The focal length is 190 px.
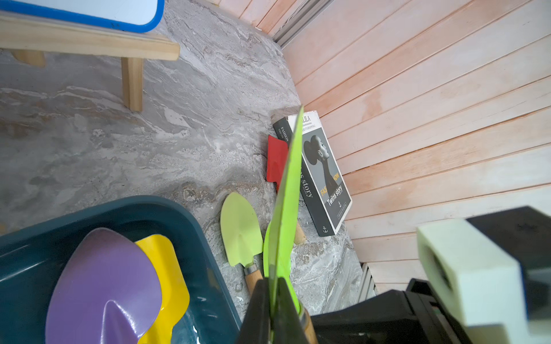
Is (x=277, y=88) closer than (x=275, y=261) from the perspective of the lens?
No

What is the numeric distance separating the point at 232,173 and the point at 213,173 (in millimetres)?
37

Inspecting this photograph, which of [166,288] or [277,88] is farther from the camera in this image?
[277,88]

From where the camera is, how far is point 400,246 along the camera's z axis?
0.577 m

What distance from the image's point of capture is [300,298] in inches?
14.00

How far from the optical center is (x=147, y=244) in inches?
6.76

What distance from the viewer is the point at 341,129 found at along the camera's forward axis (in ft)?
1.925

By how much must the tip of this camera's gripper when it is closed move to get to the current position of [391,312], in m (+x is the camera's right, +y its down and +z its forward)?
(0.083, 0.037, 0.037)

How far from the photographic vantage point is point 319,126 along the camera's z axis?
1.731 feet

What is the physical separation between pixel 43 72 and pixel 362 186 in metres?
0.655

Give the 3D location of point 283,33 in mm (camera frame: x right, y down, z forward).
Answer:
(40, -402, 580)

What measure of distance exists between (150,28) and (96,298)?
21.2cm

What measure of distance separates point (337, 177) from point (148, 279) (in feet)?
1.550

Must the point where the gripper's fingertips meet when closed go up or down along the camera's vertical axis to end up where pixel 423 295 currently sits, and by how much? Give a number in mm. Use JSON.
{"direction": "down", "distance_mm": 30}

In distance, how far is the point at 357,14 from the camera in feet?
1.632

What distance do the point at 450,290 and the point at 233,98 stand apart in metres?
0.364

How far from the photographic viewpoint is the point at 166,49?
0.176m

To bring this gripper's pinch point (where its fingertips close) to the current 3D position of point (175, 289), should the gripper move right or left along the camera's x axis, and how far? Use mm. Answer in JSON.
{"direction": "left", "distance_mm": 89}

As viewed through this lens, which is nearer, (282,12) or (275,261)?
(275,261)

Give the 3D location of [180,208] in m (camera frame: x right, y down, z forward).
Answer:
(-0.078, 0.027, 0.168)

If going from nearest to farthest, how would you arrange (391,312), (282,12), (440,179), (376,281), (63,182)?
(391,312)
(63,182)
(440,179)
(282,12)
(376,281)

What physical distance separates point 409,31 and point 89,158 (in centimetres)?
64.8

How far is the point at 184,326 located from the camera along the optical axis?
204mm

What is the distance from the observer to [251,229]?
0.305 m

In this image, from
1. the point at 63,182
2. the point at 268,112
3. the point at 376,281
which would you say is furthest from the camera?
the point at 376,281

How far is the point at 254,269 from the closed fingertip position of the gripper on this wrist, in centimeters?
19.6

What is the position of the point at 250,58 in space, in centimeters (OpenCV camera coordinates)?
(-4.6, -25.2, 44.1)
